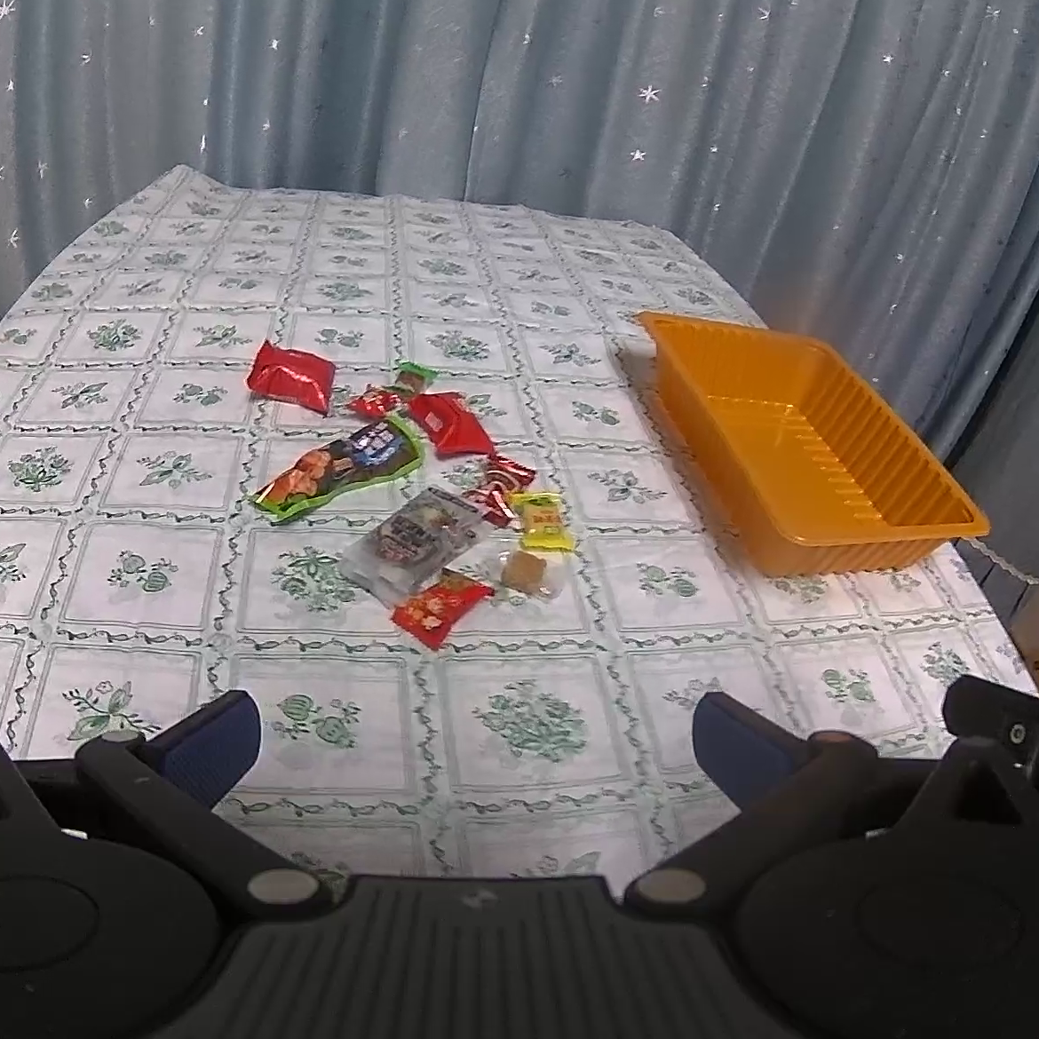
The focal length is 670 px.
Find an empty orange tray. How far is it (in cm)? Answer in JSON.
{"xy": [806, 446], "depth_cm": 54.0}
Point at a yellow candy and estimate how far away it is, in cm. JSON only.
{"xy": [544, 521], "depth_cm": 40.1}
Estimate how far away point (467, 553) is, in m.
0.385
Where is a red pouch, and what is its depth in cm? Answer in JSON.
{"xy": [289, 376], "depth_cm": 44.8}
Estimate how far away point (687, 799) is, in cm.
28.9
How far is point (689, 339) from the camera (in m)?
0.534
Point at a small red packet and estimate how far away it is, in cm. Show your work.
Position in the image: (440, 607)
Opposite edges: (411, 635), (469, 577)
Size in the image = √((469 − 411)² + (635 − 577)²) = 82 px
Actual size ≈ 4.2 cm
Distance = focal length × actual size / size in the image = 670 × 4.2 / 82 = 34.3 cm
